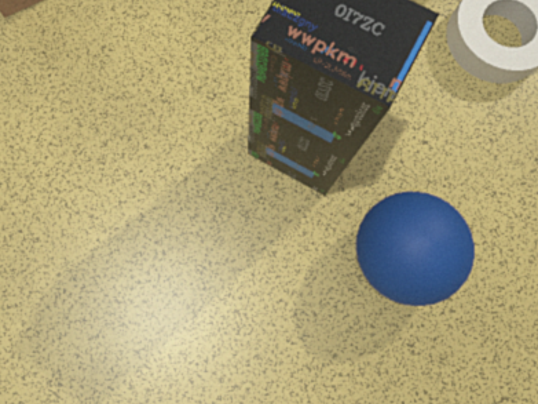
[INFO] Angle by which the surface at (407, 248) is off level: 23°
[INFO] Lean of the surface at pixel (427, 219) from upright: 69°
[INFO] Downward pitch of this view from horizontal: 79°
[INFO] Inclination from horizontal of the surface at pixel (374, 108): 89°
